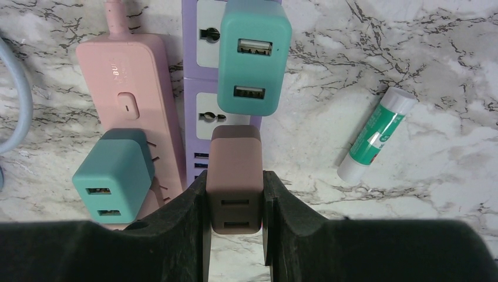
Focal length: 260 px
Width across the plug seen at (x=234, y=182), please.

2.5 cm

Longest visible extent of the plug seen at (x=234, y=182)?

5.4 cm

